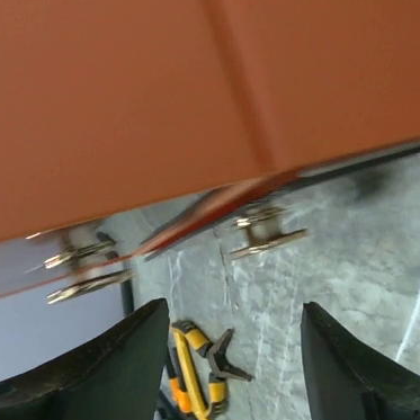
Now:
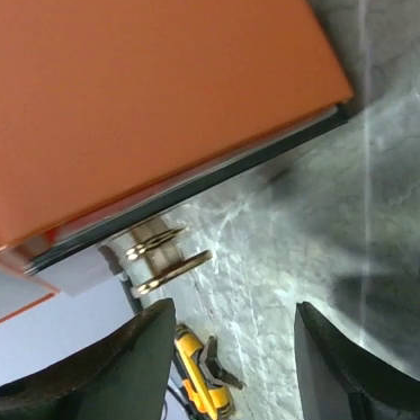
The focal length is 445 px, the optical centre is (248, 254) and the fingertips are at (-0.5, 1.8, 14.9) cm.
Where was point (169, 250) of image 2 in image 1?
[271, 225]
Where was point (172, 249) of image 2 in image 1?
[274, 224]
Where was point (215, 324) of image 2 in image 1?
[237, 318]
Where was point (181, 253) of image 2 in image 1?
[281, 229]
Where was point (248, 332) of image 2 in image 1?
[279, 322]
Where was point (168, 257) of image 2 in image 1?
[268, 230]
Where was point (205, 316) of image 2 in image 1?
[226, 310]
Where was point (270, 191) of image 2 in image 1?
[355, 193]
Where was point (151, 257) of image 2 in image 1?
[252, 229]
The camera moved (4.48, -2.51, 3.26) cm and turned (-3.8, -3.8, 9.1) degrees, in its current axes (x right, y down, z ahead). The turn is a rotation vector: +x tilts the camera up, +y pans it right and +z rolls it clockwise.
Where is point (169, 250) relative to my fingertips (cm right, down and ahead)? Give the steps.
Same point in image 1: (271, 225)
Lens distortion: small
With the camera's turn undone = (271, 225) rotated by (3.8, 3.8, -9.1) degrees = (294, 189)
Parallax in x = 294 - 169 = 125 px
Pixels from centre = 294 - 248 = 46 px
Depth = (focal length × move right - pixels from centre × move ahead) / parallax = (445 × 4.48 - 46 × 3.26) / 125 = (1993.6 - 149.96) / 125 = 1843.64 / 125 = 14.7 cm
Right of the camera = (x - centre x) × depth / focal length = (169 - 248) × 14.7 / 445 = -2.6 cm
Down from the camera = (y - centre y) × depth / focal length = (250 - 254) × 14.7 / 445 = -0.1 cm
Offset = (right, down, depth) - fingertips = (-2.6, -0.1, 14.7) - (-0.5, 1.8, 14.9) = (-2.1, -1.9, -0.2) cm
If I closed now, would that point be between the fingertips? maybe
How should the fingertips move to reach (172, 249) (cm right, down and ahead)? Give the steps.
Same point in image 1: (274, 224)
Lens distortion: small
With the camera's turn undone = (274, 224) rotated by (3.8, 3.8, -9.1) degrees = (296, 188)
Parallax in x = 296 - 172 = 124 px
Pixels from centre = 296 - 248 = 48 px
Depth = (focal length × move right - pixels from centre × move ahead) / parallax = (445 × 4.48 - 48 × 3.26) / 124 = (1993.6 - 156.48) / 124 = 1837.12 / 124 = 14.8 cm
Right of the camera = (x - centre x) × depth / focal length = (172 - 248) × 14.8 / 445 = -2.5 cm
Down from the camera = (y - centre y) × depth / focal length = (249 - 254) × 14.8 / 445 = -0.2 cm
Offset = (right, down, depth) - fingertips = (-2.5, -0.2, 14.8) - (-0.5, 1.8, 14.9) = (-2.0, -2.0, -0.1) cm
If I closed now, would that point be between the fingertips? maybe
